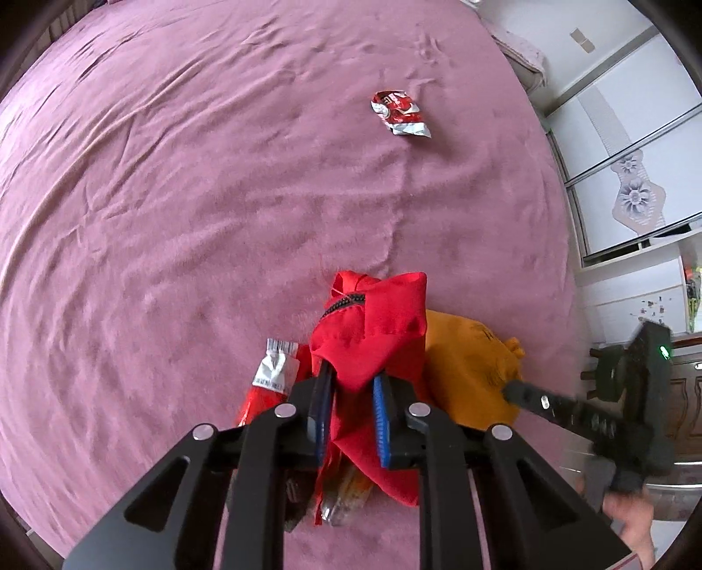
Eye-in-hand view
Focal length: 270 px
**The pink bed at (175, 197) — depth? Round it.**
approx. 20 cm

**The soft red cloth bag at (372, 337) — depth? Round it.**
approx. 11 cm

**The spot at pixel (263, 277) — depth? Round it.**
approx. 21 cm

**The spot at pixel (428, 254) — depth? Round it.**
approx. 25 cm

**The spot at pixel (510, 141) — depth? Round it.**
approx. 35 cm

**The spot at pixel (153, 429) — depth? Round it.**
approx. 15 cm

